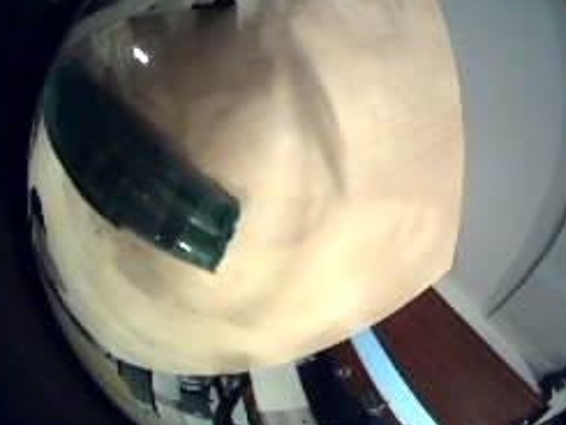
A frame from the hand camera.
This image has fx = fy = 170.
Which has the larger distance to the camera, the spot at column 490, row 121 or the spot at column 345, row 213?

The spot at column 490, row 121.

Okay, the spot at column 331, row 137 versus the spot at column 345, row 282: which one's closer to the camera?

The spot at column 331, row 137.

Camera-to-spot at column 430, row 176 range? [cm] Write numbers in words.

Nine centimetres.

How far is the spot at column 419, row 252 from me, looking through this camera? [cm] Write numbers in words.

Fourteen centimetres.

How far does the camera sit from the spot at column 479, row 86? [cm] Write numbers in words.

Nineteen centimetres.

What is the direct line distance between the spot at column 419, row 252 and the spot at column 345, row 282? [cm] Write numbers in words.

Eight centimetres.

